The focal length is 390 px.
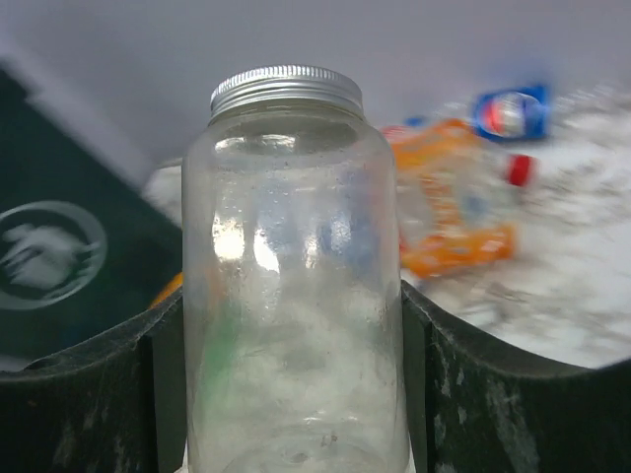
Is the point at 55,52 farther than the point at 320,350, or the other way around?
the point at 55,52

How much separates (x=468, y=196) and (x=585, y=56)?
20.4 cm

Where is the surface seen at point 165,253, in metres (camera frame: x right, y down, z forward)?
(-0.231, 0.022, 0.581)

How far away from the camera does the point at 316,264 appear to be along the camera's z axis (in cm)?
10.1

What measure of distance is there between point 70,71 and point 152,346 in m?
0.790

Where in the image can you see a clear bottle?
[291, 297]

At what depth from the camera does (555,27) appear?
0.382 m

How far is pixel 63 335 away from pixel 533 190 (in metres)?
0.606

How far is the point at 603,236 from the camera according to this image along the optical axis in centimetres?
35.8

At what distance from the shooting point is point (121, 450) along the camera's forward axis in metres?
0.074

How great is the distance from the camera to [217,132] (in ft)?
0.356

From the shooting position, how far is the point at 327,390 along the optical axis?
0.316 ft

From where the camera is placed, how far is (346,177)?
0.108 meters

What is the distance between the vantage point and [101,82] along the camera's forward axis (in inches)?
27.07

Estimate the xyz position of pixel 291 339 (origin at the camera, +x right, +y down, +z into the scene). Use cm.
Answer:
(-0.7, 2.5, 9.7)

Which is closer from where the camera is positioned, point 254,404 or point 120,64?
point 254,404

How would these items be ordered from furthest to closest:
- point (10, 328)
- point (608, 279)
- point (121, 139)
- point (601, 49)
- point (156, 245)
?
point (121, 139), point (156, 245), point (10, 328), point (601, 49), point (608, 279)

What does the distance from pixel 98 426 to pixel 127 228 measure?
50.9cm
